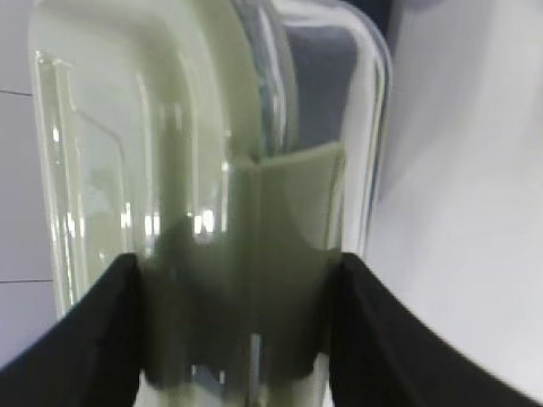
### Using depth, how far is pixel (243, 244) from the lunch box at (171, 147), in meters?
Roughly 0.021 m in a straight line.

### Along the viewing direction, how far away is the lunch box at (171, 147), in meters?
It's roughly 0.095 m from the lens.

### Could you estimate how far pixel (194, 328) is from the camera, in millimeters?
Somewhere near 104 mm.

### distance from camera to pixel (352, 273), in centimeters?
Its depth is about 10.6 cm.

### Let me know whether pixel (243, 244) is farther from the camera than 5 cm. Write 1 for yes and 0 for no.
1

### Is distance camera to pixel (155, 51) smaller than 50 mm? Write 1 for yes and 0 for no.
0

